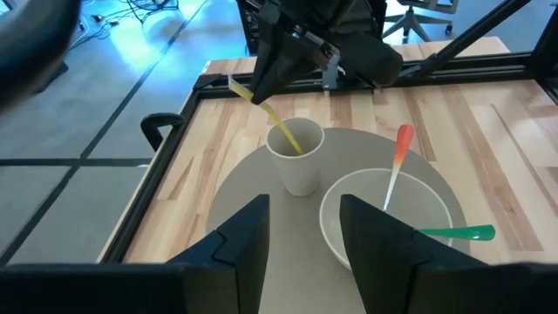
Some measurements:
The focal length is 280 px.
Query: Pixel <519, 255> is it farther from camera than the green utensil located at <453, 233>? Format: JSON
Result: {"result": true}
Query: Depth to the yellow utensil located at <283, 126>, please. (Unit: centimetres) Roughly is fine. Format: JSON
Result: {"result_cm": 42}
Query: The white bowl located at <411, 206> from the orange-tipped utensil located at <397, 170>, distance? (Unit: centimetres) Roughly is fine. Format: JSON
Result: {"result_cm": 5}
Query: Find the distance between the white cup located at <296, 161> and the camera. (Unit: centimetres) Roughly is fine. Format: JSON
Result: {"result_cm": 39}
Query: How far away does the orange-tipped utensil located at <397, 170> sit from the point where this was shot? (Unit: centimetres) Roughly is fine. Format: JSON
Result: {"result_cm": 38}
Query: I need to know if the white bowl located at <411, 206> is closer than 70 centimetres to the camera. Format: JSON
Result: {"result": true}
Query: Tell me how far into the scene pixel <26, 216> sits, measured from the camera. (Unit: centimetres) Roughly is fine. Format: JSON
Result: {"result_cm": 171}
Query: what depth is pixel <316, 200> at
(Unit: centimetres) Roughly is fine. Format: JSON
Result: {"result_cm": 46}
